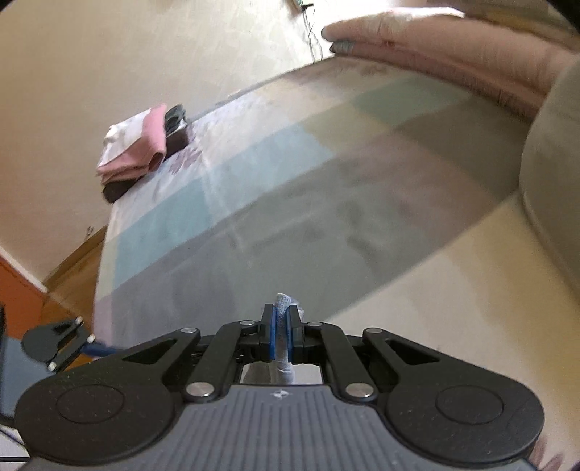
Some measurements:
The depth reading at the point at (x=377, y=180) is 363 millimeters.
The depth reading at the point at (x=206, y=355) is 71 millimeters.
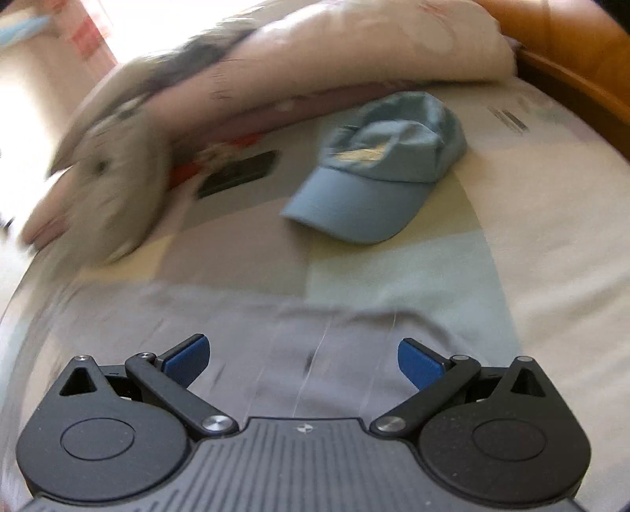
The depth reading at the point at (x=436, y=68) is 390 millimeters.
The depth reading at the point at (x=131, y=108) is 452 millimeters.
